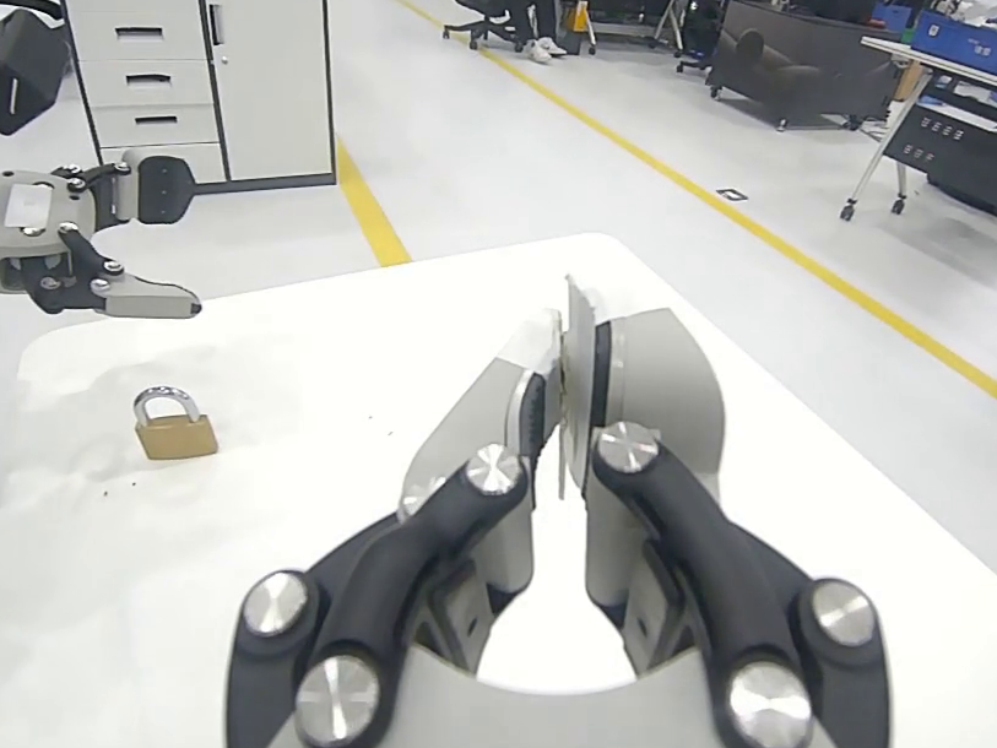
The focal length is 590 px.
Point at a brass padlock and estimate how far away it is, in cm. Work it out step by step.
Pixel: (166, 434)
Edge pixels: (137, 425), (207, 418)
Apparent span = √((207 − 137)² + (425 − 418)²) = 70 px
Actual span ≈ 4.6 cm
Depth = focal length × actual span ÷ apparent span = 590 × 4.6 ÷ 70 = 38.8 cm
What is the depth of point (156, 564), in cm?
34.0
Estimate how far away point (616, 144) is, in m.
3.106
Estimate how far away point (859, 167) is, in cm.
324.4
